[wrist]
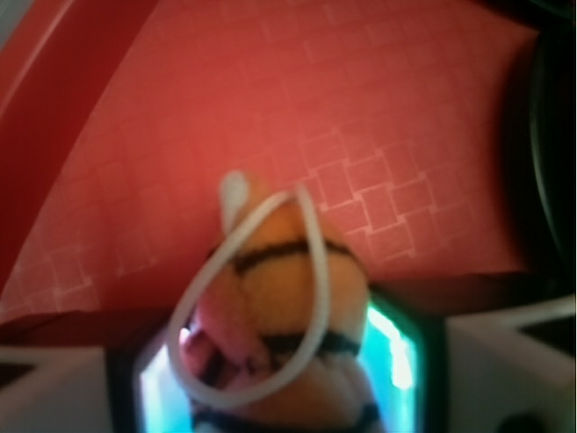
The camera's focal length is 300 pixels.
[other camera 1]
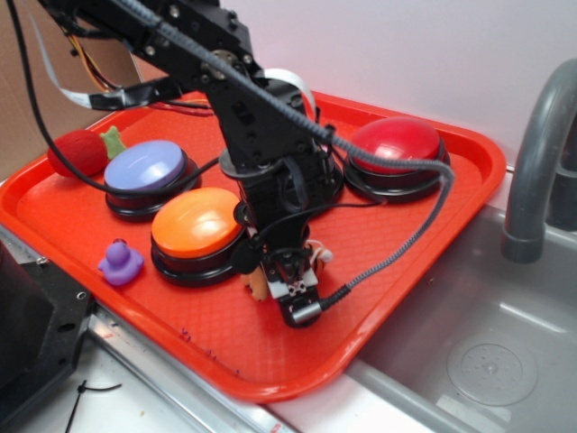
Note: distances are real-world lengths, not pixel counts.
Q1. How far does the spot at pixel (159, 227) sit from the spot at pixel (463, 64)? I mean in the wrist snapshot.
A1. ~84 mm

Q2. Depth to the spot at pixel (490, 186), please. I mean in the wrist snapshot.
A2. ~70 mm

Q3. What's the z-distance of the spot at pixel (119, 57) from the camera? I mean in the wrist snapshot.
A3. ~67 mm

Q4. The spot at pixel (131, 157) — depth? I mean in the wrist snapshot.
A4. ~67 mm

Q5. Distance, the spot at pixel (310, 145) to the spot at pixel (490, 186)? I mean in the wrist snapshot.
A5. ~46 mm

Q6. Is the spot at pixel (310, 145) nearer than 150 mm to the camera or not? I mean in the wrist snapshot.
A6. yes

